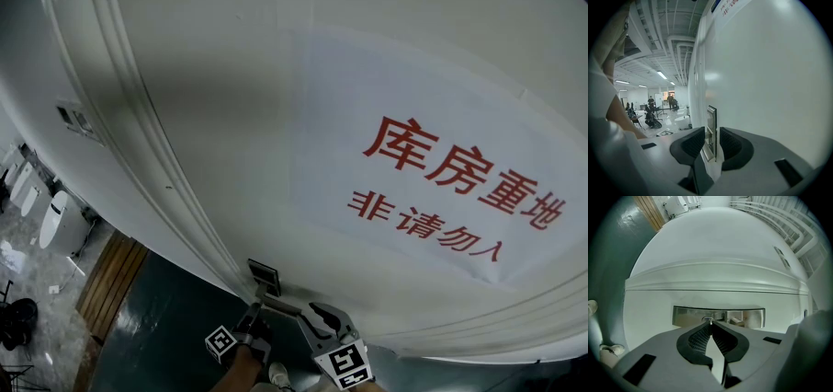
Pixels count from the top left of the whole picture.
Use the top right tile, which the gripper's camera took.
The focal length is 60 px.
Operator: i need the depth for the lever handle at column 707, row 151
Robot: 150 millimetres
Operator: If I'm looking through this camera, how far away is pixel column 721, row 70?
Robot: 159 millimetres
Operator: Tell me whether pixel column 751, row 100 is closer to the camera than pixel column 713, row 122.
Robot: Yes
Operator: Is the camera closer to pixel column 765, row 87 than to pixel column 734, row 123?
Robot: Yes
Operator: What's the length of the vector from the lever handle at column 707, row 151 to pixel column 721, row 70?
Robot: 258 millimetres
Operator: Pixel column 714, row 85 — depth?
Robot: 203 millimetres
